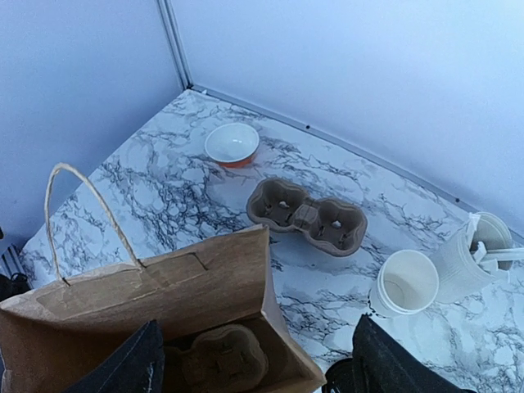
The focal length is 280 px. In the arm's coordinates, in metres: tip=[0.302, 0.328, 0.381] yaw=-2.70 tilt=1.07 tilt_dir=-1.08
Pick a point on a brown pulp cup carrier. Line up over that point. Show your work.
Brown pulp cup carrier: pixel (332, 224)
Where the gripper would land: (278, 362)
Error right in the picture ≈ 0.112 m
Error up in the picture ≈ 0.240 m
Picture right, in the arm's axes = (cos(yaw), sin(yaw)) = (cos(-2.70), sin(-2.70)) = (-0.904, -0.427)
Picture up, in the arm's axes = (-sin(yaw), cos(yaw)) = (0.427, -0.904)
Move = error right · picture right + error up · picture up = 0.112 · (-0.904, -0.427) + 0.240 · (0.427, -0.904) = (0.001, -0.265) m
New position = tip + move = (0.302, 0.328) + (0.001, -0.265) = (0.303, 0.063) m
Length of the move = √(0.001² + (-0.265)²) = 0.265 m
Lined up already (within 0.02 m)? 0.265 ≥ 0.02, so no
